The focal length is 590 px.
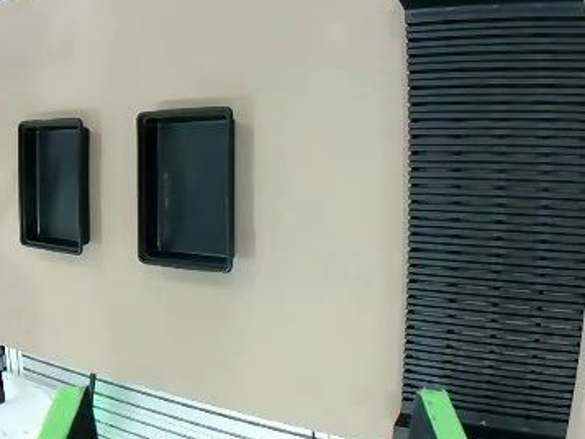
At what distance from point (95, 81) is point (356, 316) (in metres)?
0.474

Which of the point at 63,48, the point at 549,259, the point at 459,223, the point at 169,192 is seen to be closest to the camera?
the point at 549,259

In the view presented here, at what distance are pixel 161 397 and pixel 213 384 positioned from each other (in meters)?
0.277

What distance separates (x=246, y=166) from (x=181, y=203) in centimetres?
10.6

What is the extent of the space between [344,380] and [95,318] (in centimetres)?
38.8

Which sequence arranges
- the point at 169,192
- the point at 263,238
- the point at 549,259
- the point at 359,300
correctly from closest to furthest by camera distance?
the point at 549,259 < the point at 359,300 < the point at 263,238 < the point at 169,192

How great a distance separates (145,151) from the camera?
0.710 metres

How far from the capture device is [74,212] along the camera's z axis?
81.1 cm

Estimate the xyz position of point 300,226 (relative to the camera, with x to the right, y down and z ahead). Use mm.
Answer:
(9, 8, 652)

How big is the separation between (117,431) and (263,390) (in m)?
0.474

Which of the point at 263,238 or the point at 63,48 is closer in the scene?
the point at 263,238

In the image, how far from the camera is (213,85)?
2.243 ft

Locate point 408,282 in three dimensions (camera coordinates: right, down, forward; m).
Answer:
(0.117, 0.063, 0.581)

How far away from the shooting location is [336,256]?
63.5 centimetres

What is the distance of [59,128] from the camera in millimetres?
791

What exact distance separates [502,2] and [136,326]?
1.995ft

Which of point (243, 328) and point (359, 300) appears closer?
point (359, 300)

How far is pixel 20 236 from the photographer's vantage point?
829mm

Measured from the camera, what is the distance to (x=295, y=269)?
2.165 ft

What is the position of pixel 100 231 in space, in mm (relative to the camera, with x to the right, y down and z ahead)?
(-267, 16, 790)

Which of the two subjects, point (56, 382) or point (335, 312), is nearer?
point (335, 312)

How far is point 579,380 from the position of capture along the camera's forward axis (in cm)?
52.4

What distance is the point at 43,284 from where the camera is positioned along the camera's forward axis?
0.860m
